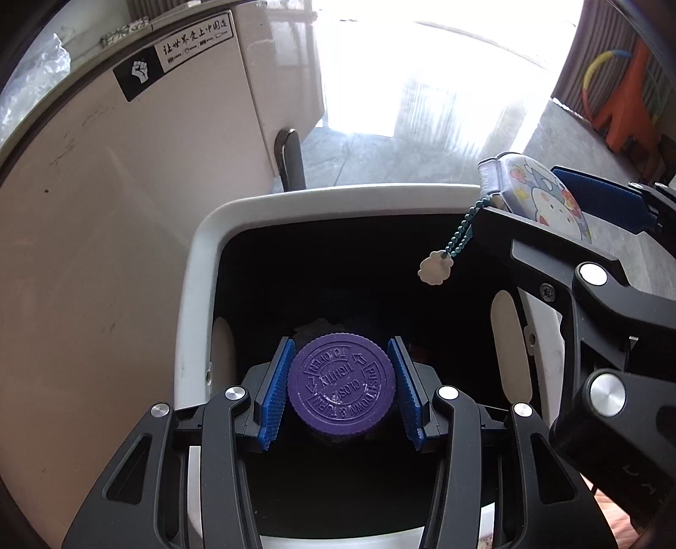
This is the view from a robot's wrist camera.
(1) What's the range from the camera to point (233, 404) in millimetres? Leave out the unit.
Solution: 70
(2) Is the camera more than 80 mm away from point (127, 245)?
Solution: yes
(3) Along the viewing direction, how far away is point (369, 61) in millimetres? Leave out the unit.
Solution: 943
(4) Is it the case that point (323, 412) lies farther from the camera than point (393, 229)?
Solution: no
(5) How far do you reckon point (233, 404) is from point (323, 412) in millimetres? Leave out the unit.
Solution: 37
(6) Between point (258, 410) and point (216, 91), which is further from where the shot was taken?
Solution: point (216, 91)
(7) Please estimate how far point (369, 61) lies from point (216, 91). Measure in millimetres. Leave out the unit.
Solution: 1267
